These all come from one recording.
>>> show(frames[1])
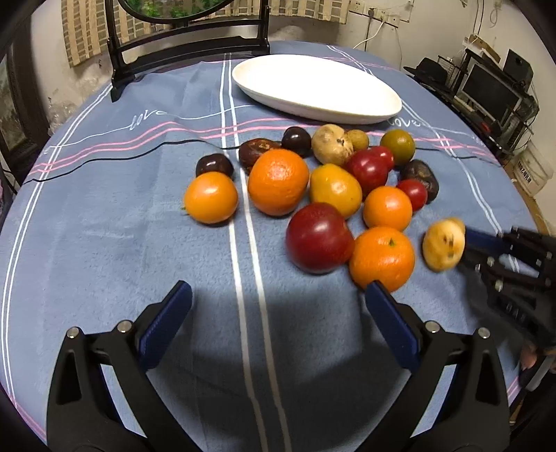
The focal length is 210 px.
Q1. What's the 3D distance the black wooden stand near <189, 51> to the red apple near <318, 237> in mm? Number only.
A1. 494

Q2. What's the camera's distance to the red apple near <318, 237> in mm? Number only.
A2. 114

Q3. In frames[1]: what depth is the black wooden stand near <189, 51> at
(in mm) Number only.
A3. 332

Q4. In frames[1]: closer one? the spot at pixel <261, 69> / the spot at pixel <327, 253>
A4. spot at pixel <327, 253>

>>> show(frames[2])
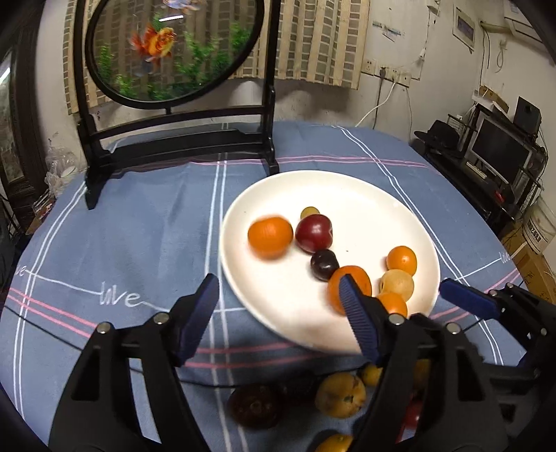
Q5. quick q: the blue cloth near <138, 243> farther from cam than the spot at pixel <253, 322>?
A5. yep

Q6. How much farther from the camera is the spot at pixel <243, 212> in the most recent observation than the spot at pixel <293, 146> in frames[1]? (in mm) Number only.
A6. 61

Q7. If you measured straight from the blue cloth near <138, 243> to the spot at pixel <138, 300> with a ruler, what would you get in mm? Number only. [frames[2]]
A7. 84

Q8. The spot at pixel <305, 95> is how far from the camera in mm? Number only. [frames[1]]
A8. 269

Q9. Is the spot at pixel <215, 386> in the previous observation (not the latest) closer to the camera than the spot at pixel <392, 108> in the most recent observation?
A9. yep

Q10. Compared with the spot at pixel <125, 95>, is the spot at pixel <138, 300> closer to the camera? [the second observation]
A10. yep

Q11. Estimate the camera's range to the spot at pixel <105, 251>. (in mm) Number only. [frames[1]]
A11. 128

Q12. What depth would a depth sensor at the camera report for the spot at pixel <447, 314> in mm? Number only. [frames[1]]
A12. 115

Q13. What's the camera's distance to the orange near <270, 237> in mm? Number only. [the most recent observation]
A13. 200

